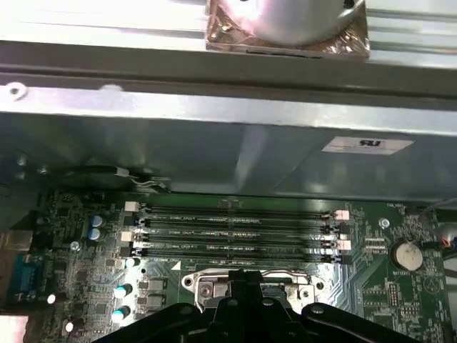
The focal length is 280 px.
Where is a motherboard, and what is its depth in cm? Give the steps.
Location: (113, 257)
Edges: (18, 266), (443, 266)
Apparent size = 443 - 18 = 425 px
True size ≈ 30.7 cm
Distance = focal length · true size / apparent size = 280 · 30.7 / 425 = 20.2 cm
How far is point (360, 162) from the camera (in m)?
0.133
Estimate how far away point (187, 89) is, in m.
0.071
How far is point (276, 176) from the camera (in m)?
0.163
